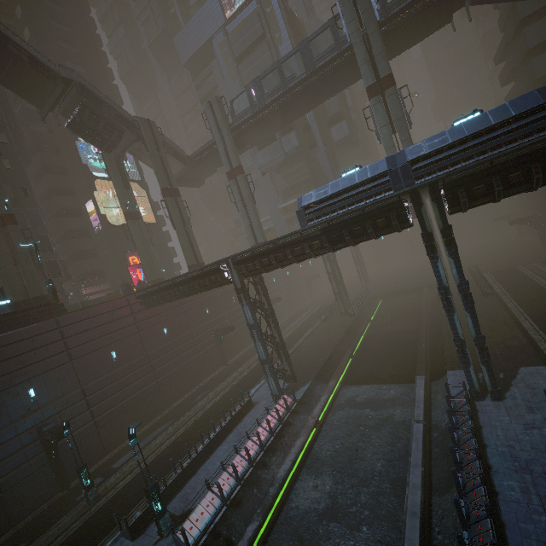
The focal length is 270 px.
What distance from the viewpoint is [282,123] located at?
3325cm

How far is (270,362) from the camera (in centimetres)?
2150

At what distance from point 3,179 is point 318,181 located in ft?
124

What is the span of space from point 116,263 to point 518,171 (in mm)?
40894

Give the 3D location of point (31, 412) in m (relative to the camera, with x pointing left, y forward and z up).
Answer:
(17.28, 19.58, -10.00)

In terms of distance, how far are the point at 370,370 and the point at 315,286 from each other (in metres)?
40.8

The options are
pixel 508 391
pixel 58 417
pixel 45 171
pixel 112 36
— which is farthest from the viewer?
pixel 112 36

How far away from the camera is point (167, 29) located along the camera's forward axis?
5941cm

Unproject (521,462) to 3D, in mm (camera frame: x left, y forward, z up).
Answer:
(-9978, 10953, -7616)

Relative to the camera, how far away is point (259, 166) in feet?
136

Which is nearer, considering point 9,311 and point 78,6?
point 9,311

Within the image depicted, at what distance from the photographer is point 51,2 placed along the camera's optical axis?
39.5m

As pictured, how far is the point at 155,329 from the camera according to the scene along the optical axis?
28.7 metres

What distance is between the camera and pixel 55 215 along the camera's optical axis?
37438mm

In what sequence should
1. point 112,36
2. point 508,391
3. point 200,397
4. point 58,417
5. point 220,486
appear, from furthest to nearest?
point 112,36 → point 200,397 → point 58,417 → point 508,391 → point 220,486

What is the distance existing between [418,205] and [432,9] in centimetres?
2061

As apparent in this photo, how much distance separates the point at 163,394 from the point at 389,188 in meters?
27.4

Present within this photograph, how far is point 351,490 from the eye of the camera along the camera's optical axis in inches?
527

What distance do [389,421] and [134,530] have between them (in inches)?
591

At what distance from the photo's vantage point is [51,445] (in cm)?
1888

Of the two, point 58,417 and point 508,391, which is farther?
point 58,417

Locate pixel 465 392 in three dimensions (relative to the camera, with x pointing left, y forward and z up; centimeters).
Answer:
(-1003, 1423, -621)

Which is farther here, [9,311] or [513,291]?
[513,291]
